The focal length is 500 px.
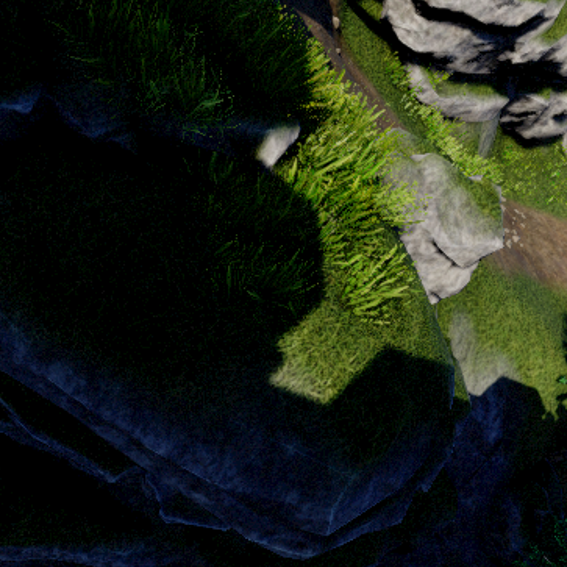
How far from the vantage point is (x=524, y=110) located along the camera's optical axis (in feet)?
70.0

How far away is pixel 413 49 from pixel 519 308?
824 centimetres

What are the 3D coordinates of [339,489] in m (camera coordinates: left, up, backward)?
(-0.52, -2.01, -4.94)

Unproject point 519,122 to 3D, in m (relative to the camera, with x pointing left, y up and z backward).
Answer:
(-9.66, 6.67, -22.11)

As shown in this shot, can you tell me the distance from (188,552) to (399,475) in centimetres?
543

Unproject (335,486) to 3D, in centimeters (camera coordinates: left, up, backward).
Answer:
(-48, -198, -493)

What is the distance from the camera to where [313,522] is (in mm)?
5038

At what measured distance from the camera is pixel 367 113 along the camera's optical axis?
7.31 m

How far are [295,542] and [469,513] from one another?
35.5 ft

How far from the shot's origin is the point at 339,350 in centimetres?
537

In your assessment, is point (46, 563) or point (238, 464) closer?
point (238, 464)

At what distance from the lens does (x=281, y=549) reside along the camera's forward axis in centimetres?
517

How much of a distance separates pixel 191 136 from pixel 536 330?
1290 centimetres

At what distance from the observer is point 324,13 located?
1308cm

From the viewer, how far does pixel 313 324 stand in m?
5.39

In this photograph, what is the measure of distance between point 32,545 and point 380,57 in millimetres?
15652

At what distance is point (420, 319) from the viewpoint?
21.6ft

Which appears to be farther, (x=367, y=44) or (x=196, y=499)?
(x=367, y=44)

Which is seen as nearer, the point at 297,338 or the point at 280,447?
the point at 280,447

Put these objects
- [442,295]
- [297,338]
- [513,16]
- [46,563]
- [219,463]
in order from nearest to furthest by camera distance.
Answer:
[219,463] < [297,338] < [46,563] < [442,295] < [513,16]

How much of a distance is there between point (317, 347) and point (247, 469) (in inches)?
55.4

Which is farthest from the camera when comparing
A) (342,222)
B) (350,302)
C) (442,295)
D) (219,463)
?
(442,295)

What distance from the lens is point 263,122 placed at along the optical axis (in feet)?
18.7
